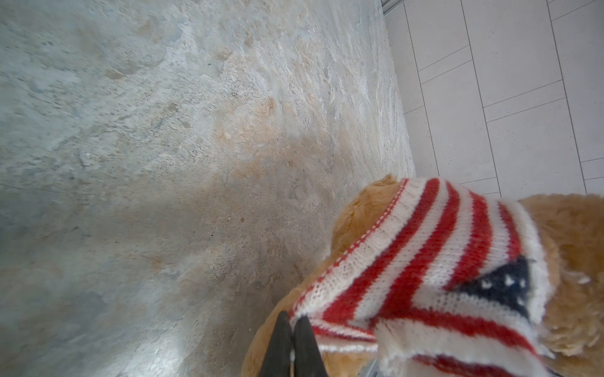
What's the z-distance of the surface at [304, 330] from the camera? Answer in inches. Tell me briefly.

Roughly 3.1 in from the viewpoint.

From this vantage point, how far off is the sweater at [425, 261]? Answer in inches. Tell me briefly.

It's roughly 4.1 in from the lens.

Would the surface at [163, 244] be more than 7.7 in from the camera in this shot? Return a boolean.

False

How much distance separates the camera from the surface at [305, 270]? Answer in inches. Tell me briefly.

I'd say 8.9 in.

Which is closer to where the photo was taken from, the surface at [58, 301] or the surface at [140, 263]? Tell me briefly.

Going with the surface at [58, 301].

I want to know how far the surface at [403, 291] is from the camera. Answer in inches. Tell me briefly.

The camera is 4.1 in from the surface at [403, 291].

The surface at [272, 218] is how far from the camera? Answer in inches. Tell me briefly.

Roughly 8.1 in from the viewpoint.

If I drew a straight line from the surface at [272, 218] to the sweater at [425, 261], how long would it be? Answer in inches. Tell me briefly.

About 5.2 in.

